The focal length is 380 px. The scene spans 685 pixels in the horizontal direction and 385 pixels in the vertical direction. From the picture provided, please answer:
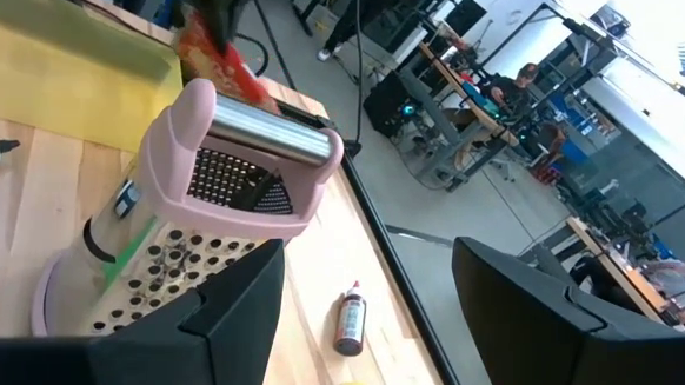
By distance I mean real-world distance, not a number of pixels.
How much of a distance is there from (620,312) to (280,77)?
330.1 cm

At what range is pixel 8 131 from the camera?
15.55 inches

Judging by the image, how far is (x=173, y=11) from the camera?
1.809 ft

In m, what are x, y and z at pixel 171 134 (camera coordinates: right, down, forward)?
(-0.093, -0.031, 0.207)

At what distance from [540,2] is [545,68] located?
0.751 m

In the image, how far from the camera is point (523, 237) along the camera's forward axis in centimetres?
464.9

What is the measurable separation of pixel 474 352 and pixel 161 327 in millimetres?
2671

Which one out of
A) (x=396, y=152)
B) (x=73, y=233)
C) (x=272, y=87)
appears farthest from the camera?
(x=396, y=152)

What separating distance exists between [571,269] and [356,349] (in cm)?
282.4

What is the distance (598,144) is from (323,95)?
11.318ft

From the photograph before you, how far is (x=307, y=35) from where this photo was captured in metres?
4.533

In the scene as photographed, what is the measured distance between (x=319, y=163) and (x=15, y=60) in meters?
0.438

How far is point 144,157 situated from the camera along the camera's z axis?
0.223m

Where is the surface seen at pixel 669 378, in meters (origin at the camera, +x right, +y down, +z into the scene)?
(0.039, 0.022, 0.045)

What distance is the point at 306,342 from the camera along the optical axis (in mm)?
470

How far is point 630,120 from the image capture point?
4.586m

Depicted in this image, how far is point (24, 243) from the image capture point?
1.100ft

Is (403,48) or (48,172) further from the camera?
(403,48)

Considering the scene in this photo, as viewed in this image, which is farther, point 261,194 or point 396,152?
point 396,152

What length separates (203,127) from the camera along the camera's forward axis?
204 mm

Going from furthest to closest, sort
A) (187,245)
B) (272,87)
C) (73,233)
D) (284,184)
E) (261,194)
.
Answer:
(272,87)
(73,233)
(261,194)
(284,184)
(187,245)

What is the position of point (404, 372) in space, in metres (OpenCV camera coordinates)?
(0.088, 0.258, 0.546)

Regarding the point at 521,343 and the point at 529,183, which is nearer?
the point at 521,343
